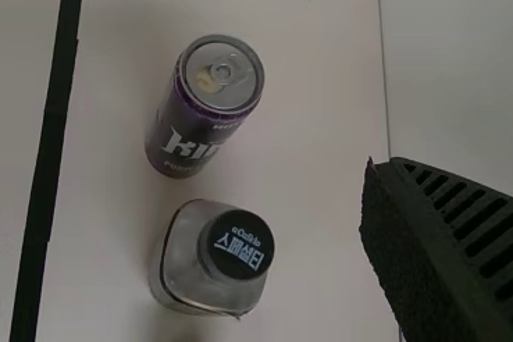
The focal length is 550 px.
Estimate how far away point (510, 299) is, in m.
0.07
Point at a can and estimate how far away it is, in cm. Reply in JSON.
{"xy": [203, 106], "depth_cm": 33.2}
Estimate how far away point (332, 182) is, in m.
0.50
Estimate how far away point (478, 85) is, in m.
0.43
